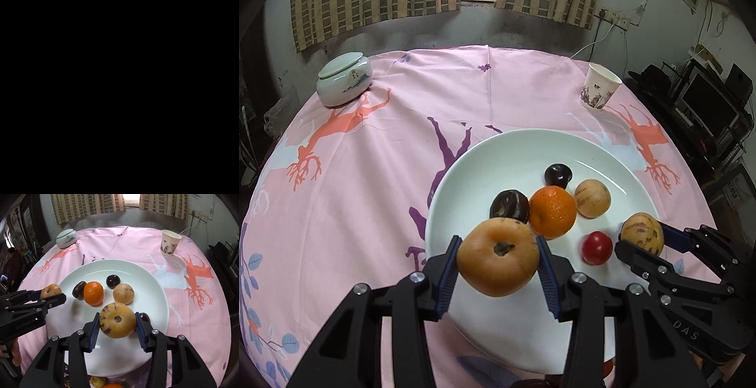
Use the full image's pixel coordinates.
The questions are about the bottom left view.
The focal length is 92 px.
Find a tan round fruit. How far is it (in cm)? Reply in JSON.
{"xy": [123, 293], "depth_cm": 16.6}
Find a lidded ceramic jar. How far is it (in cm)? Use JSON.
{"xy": [67, 238], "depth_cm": 37.3}
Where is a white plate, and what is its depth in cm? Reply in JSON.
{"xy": [149, 286], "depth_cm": 18.9}
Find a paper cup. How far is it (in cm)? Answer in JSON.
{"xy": [169, 243], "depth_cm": 23.4}
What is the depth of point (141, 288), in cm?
19.8
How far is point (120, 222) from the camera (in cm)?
80.1
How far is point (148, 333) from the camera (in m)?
0.076
